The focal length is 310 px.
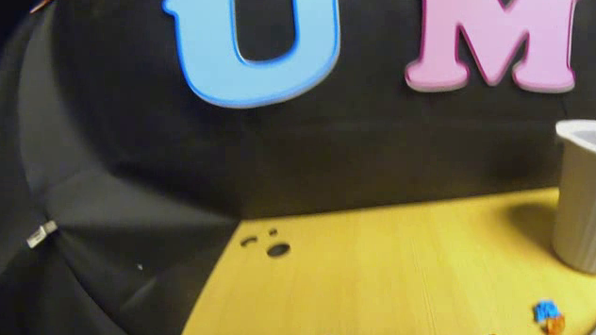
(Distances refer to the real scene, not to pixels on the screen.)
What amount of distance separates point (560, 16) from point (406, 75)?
0.856 feet

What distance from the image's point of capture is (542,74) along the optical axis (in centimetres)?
31.6

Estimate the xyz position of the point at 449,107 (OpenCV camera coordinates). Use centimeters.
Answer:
(20.8, -10.5, 38.6)

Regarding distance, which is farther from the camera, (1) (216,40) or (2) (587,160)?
(1) (216,40)

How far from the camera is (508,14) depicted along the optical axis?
11.24 inches

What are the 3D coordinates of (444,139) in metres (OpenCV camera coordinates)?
(0.219, -0.054, 0.418)

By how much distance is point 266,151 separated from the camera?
481 mm

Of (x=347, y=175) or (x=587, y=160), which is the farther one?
(x=347, y=175)

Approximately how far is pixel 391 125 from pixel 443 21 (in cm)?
18.6

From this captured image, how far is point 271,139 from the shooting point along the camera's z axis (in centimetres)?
46.7

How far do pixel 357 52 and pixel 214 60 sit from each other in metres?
0.20

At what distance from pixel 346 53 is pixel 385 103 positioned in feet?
0.32

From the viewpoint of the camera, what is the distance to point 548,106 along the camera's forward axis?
34.4 cm

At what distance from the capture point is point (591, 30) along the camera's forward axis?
252 millimetres

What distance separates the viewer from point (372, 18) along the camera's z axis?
34.1cm

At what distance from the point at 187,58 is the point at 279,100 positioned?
16.6cm

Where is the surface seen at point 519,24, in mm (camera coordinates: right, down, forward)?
(269, -242, 288)

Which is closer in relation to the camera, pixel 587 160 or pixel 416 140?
pixel 587 160

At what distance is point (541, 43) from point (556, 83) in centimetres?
7.9

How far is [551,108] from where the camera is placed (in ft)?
1.12

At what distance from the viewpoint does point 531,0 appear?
262 mm
